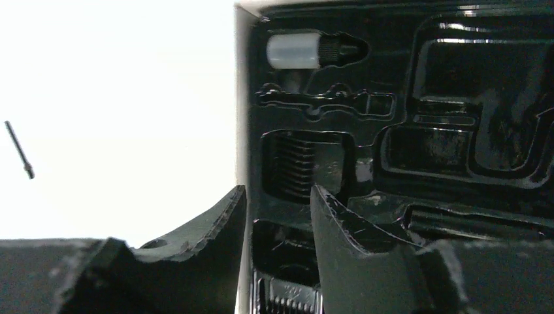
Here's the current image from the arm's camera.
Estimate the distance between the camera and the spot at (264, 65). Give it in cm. It's roughly 17.7 centimeters from the lens.
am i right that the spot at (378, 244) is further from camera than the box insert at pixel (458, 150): nope
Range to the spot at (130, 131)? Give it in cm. Roughly 29.7 centimeters from the viewpoint.
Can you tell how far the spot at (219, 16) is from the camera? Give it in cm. Estimated at 23.5 centimeters.
